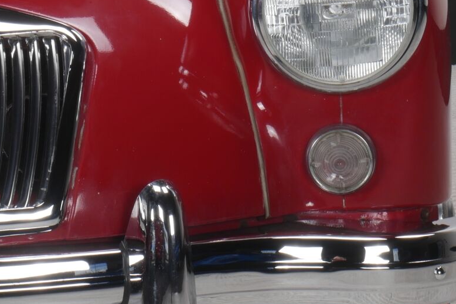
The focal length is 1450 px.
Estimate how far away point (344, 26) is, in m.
1.532
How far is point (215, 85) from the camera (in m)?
1.521
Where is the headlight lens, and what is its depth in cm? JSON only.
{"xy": [338, 3], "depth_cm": 152.9}
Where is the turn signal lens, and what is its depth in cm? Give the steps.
Location: (340, 159)
Endpoints: (306, 151), (374, 167)
Size in pixels = √((374 - 306)² + (167 - 151)²) = 70 px
True size ≈ 7.4 cm
Depth = focal length × true size / size in pixels = 1450 × 7.4 / 70 = 153.3 cm
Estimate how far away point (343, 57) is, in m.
1.538
